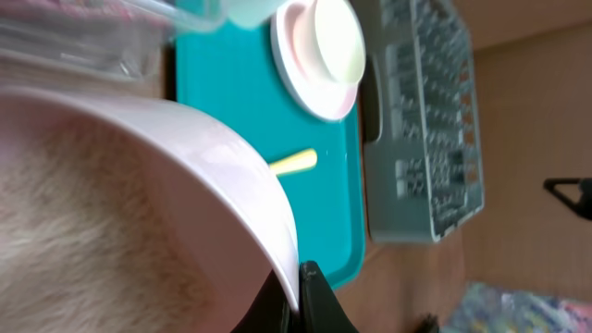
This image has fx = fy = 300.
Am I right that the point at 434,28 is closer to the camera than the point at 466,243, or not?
yes
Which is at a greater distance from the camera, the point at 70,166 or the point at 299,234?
the point at 299,234
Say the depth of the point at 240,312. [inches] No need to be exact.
4 in
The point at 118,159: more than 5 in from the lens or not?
no
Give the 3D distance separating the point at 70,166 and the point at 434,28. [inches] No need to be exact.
28 in
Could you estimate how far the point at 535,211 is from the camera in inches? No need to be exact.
36 in
